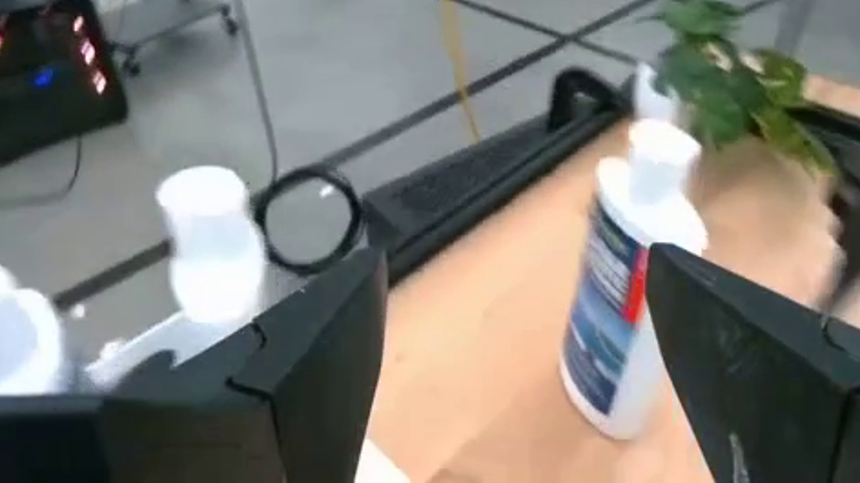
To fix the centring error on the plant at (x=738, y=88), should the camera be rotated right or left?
right
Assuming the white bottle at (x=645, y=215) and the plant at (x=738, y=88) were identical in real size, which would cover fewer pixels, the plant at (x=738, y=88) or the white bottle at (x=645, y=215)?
the plant
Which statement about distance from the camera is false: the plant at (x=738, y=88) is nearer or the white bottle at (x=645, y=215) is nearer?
the plant is nearer
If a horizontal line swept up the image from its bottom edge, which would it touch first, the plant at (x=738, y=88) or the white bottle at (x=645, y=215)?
the white bottle
